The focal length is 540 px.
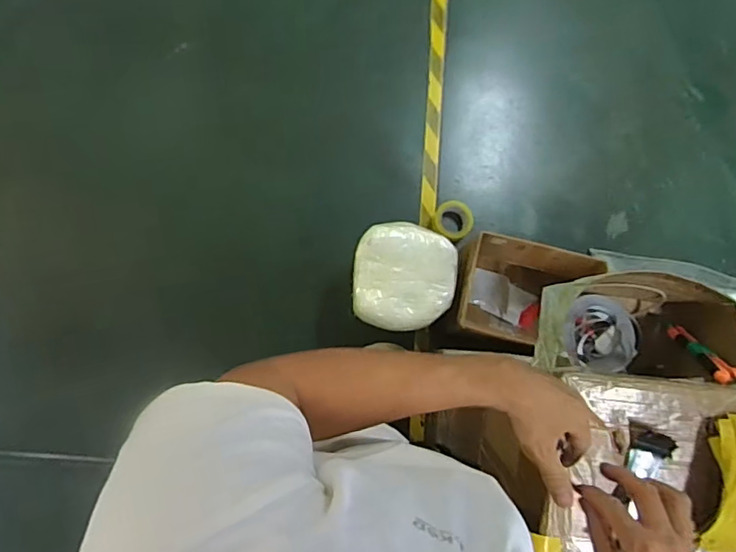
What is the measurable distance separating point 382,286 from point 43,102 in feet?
4.596

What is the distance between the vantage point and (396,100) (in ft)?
5.424

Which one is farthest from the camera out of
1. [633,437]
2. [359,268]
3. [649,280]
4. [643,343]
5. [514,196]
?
[514,196]

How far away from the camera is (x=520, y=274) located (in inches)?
60.36

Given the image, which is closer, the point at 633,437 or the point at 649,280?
the point at 633,437

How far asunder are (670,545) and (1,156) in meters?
2.183

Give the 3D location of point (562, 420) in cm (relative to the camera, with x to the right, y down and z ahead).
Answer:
(19.9, 14.9, 56.2)

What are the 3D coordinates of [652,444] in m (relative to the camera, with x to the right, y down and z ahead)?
(0.366, 0.218, 0.706)

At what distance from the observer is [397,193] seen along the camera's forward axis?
165.1 centimetres

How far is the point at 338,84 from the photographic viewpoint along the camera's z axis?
1.682 metres

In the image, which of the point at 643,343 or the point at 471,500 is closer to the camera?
the point at 471,500

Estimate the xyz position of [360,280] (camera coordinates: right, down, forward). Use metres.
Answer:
(-0.019, 0.013, 1.360)

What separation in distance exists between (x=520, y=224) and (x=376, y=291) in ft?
1.806

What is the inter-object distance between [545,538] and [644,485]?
8.14 inches

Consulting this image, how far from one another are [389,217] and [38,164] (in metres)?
1.288

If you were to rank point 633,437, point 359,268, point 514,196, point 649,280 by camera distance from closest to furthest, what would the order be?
point 633,437
point 649,280
point 359,268
point 514,196

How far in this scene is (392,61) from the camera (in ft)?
5.408

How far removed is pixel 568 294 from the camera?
78.1cm

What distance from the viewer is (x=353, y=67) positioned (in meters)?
1.673

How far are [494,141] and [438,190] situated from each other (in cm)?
21.8

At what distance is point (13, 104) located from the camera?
1848mm

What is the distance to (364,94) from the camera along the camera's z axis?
5.480ft

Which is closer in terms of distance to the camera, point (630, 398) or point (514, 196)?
point (630, 398)
